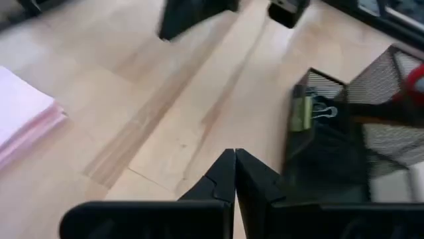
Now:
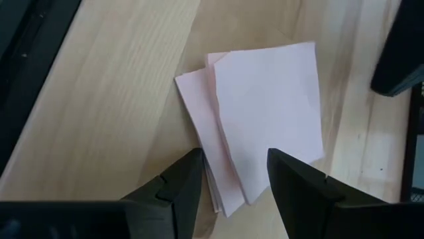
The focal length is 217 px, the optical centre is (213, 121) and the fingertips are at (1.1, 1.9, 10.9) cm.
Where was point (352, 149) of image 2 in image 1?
[168, 157]
